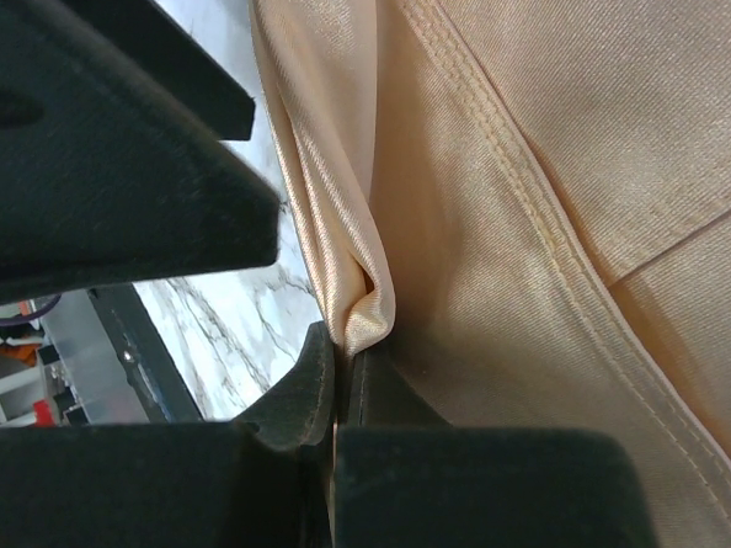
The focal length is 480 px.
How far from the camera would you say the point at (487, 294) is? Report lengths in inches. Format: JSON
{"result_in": 4.5}

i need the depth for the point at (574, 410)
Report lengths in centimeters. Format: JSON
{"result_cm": 10.8}

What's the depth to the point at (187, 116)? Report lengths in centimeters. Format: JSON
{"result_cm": 6.5}

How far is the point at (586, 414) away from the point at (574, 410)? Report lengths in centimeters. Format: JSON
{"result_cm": 0.3}

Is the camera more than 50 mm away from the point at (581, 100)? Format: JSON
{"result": true}

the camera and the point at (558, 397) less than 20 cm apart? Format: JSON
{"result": true}

